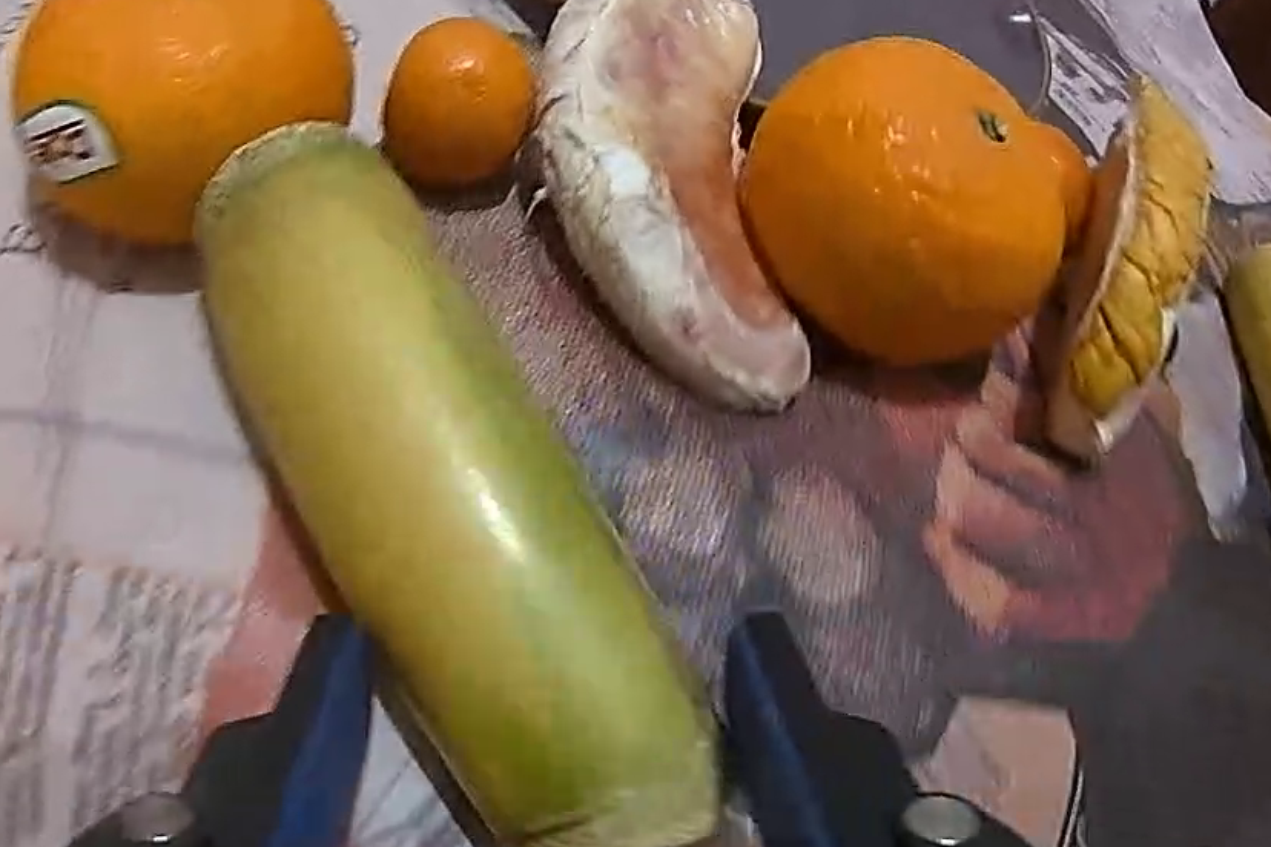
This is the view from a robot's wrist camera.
From the camera's viewpoint, should the peeled pomelo segment be moved right or left to close the sideways gap to the small tangerine at [458, 118]?
left
If a laser pointer's dot moved from the peeled pomelo segment to the small tangerine at [458, 118] on a screen displaying this picture, would it travel left or right?
left
